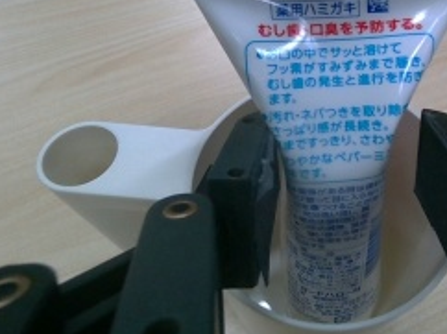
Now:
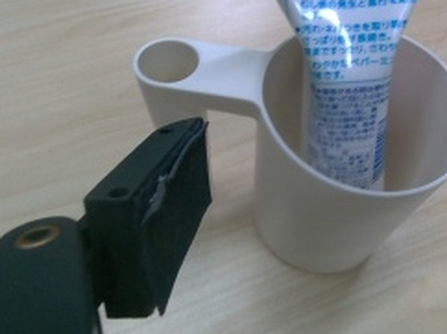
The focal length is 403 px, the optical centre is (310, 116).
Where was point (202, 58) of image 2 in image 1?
[121, 148]
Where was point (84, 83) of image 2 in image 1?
hidden
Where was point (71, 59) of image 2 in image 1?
[40, 118]
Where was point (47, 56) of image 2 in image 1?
[15, 115]
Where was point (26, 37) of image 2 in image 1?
out of view
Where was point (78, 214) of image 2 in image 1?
hidden
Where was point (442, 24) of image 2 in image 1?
out of view
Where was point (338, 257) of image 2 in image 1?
out of view
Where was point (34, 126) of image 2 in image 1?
out of view
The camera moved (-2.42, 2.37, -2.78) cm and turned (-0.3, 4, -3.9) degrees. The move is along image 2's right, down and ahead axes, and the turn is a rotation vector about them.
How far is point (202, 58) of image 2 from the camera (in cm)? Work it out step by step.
Match in image 1: (121, 148)
Lens distortion: small
Without the rotation = (121, 148) rotated by (0.3, -4, 3.9) degrees = (84, 133)
Disparity in x = 84 − 202 = -118 px
Pixels from centre = 84 − 310 = -226 px
Depth = (focal length × move right − pixels from centre × move ahead) / disparity = (403 × (-2.42) − (-226) × (-2.78)) / (-118) = (-975.26 − 628.28) / (-118) = -1603.54 / (-118) = 13.6 cm
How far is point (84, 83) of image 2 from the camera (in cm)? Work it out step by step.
Match in image 1: hidden, so can't triangulate
Depth by eye ≈ 24.0 cm
